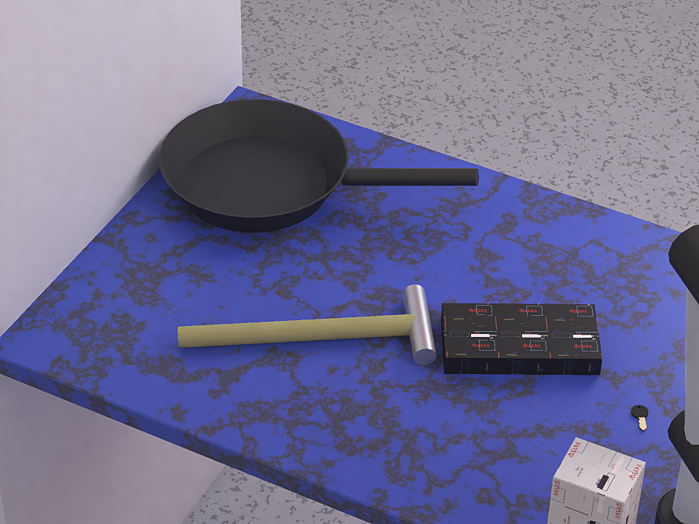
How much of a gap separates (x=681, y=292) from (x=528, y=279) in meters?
0.185

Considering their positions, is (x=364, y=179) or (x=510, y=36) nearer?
(x=364, y=179)

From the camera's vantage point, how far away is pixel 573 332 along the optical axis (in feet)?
7.677

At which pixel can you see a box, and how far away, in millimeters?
(520,339), 2330 millimeters

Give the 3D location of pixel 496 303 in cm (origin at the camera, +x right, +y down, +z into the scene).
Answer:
(17.4, 4.9, 237.5)

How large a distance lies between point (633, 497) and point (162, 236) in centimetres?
74.1

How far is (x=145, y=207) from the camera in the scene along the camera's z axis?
2.538 metres

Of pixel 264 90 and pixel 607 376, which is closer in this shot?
pixel 607 376

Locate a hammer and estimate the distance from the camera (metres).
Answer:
(326,329), 2.346 metres

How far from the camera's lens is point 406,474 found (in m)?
2.208

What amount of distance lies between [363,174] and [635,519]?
2.074 ft

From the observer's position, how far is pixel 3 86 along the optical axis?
2.184m

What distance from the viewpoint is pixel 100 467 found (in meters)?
2.731

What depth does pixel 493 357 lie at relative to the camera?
7.571 ft

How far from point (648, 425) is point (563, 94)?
1696 millimetres

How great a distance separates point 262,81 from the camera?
12.792 ft

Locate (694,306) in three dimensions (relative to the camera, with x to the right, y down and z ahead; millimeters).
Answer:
(325, 42, 1899)

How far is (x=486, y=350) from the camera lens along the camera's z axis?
231.6cm

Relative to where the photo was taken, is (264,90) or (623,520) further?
(264,90)
